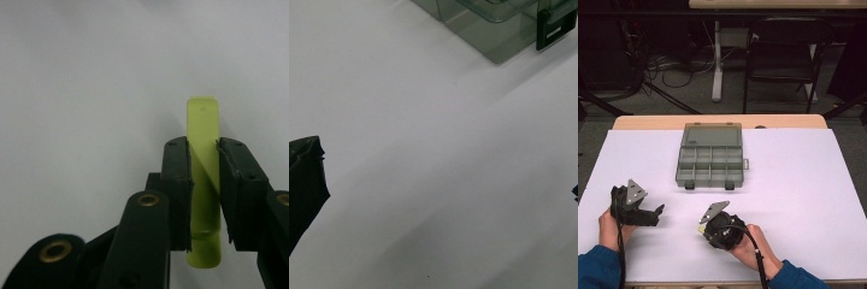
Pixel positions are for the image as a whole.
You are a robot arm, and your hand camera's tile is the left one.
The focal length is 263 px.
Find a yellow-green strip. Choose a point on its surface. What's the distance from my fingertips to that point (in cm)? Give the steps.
Where the fingertips would meet: at (202, 159), depth ≈ 11.2 cm
Yellow-green strip: at (204, 129), depth ≈ 10.4 cm
Ahead = object depth - fingertip depth = 10.4 - 11.2 = -0.8 cm
Right of the fingertips ≈ 0.0 cm
Down from the fingertips ≈ -1.2 cm
Straight-line distance = sqrt(ahead^2 + right^2 + down^2) = sqrt((-0.8)^2 + 0.0^2 + (-1.2)^2) = 1.4 cm
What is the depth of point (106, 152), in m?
0.13
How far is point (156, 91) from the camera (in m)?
0.14
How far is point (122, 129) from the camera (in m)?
0.14
